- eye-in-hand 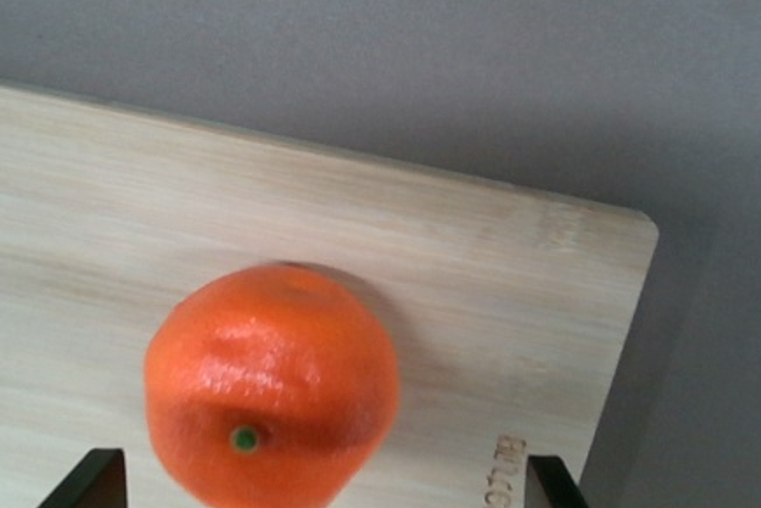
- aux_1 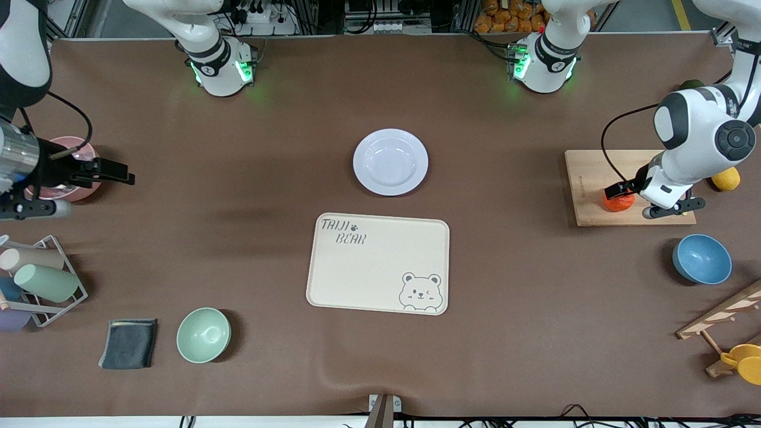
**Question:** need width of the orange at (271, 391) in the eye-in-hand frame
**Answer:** 7.0 centimetres

